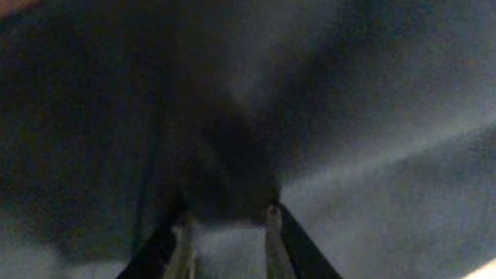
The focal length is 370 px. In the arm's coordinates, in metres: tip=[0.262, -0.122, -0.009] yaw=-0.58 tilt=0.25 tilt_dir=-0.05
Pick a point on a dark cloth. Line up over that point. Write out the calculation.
Dark cloth: at (294, 61)
Spot straight below the gripper: (225, 228)
Offset right in the picture ≈ 0.016 m
Offset up in the picture ≈ 0.043 m
Picture right, in the arm's axes = (cos(yaw), sin(yaw)) = (cos(-0.58), sin(-0.58)) = (0.836, -0.548)
Picture up, in the arm's axes = (-sin(yaw), cos(yaw)) = (0.548, 0.836)
Move = offset right × picture right + offset up × picture up = 0.016 × (0.836, -0.548) + 0.043 × (0.548, 0.836) = (0.037, 0.027) m
New position = tip + move = (0.262, -0.122) + (0.037, 0.027) = (0.299, -0.095) m
Length of the move = √(0.037² + 0.027²) = 0.046 m
Already lined up (within 0.02 m)? 0.046 ≥ 0.02, so no
